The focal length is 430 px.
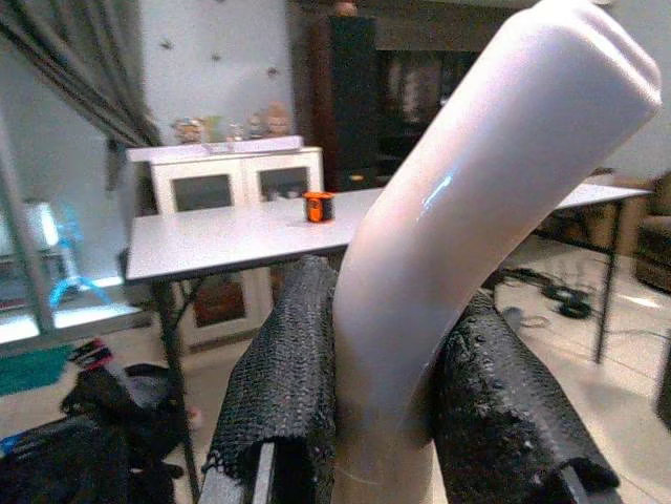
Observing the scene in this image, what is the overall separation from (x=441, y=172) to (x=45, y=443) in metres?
1.23

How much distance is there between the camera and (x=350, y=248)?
7.4cm

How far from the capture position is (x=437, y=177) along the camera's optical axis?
0.209 feet

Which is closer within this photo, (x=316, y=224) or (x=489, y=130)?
(x=489, y=130)

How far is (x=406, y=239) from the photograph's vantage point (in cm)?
6.5

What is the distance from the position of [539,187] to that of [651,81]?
21mm

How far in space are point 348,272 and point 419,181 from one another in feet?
0.06

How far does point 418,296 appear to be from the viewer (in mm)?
66

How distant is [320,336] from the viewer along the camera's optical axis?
2.59 inches

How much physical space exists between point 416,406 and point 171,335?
92.6cm

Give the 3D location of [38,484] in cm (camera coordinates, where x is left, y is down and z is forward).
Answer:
(60.8, 48.5, 87.8)

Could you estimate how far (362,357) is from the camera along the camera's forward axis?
70 millimetres

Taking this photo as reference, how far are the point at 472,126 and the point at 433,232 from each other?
0.02 meters

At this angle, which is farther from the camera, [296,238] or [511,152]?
[296,238]

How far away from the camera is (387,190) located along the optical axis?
0.235ft

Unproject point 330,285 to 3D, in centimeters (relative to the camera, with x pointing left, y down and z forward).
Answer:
(0.1, 0.7, 8.1)

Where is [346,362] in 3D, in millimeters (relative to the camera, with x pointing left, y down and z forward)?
(-2, 20, 72)

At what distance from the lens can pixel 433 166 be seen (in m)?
0.06

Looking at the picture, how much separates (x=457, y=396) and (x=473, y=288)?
1.7cm

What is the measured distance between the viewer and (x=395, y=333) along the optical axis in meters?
0.07

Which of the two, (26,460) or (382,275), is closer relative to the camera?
(382,275)
